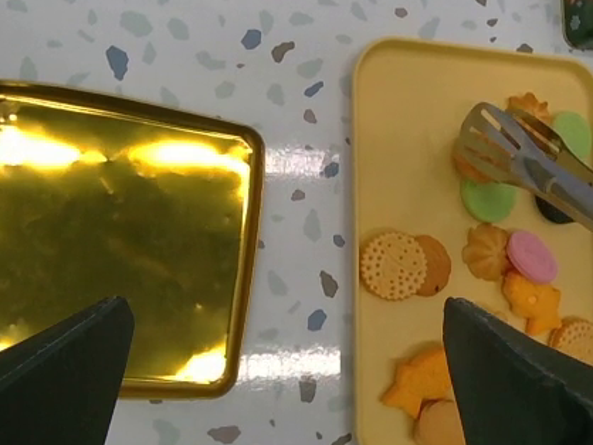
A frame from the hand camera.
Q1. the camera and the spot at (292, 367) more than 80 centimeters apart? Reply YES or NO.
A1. NO

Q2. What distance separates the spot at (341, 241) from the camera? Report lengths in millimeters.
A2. 385 millimeters

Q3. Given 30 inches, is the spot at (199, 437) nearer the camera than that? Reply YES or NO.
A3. YES

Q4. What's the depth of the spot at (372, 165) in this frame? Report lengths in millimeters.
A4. 391 millimeters

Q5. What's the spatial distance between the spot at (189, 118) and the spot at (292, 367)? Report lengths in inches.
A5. 7.0 inches

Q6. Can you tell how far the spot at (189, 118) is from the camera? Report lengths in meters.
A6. 0.353 meters

